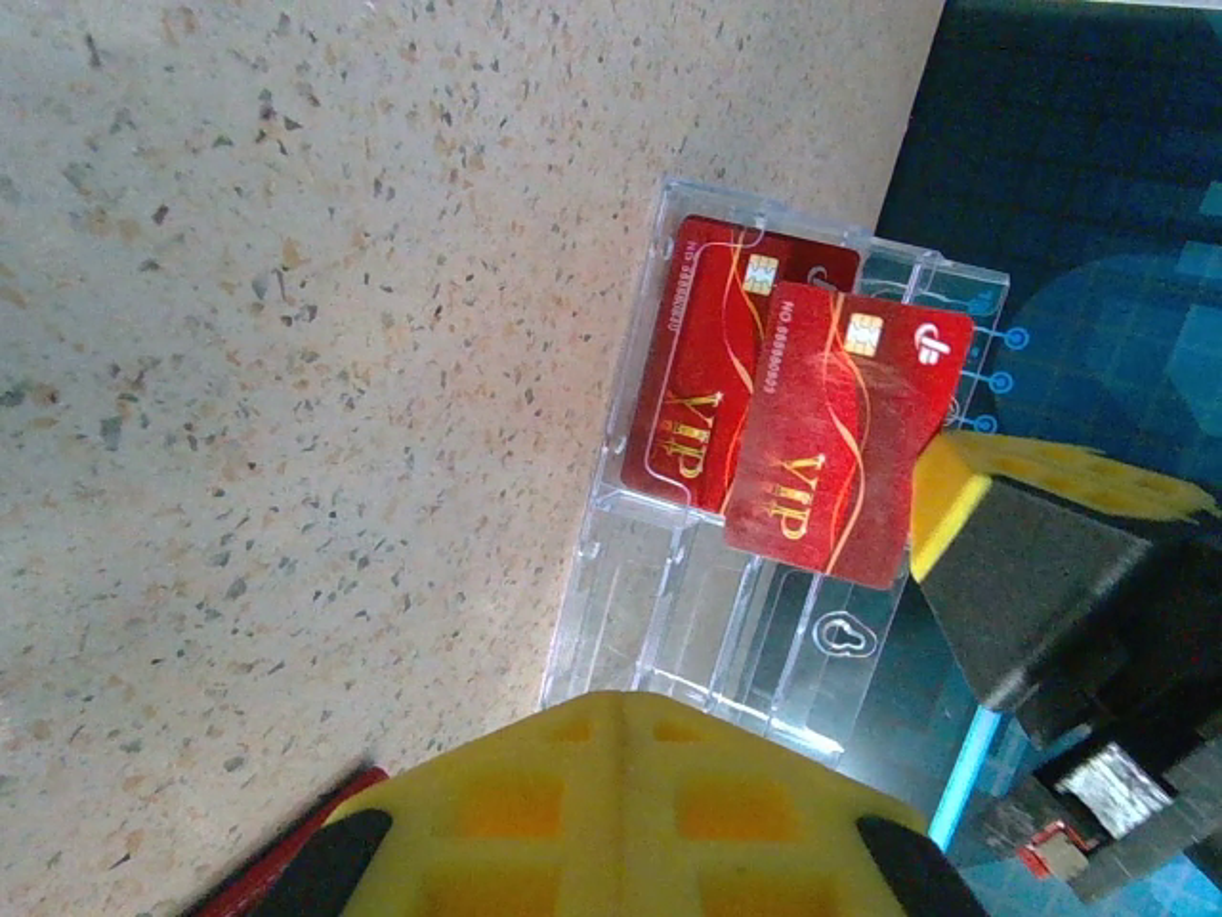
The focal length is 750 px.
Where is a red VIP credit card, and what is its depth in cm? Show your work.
Location: (860, 371)
Edge pixels: (816, 570), (876, 300)
Apparent size = √((876 − 816)² + (570 − 300)²) = 277 px
Real size ≈ 8.2 cm
Depth = focal length × real size / apparent size = 750 × 8.2 / 277 = 22.2 cm
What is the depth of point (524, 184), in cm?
15.3
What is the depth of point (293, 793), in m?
0.147
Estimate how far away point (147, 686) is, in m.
0.108
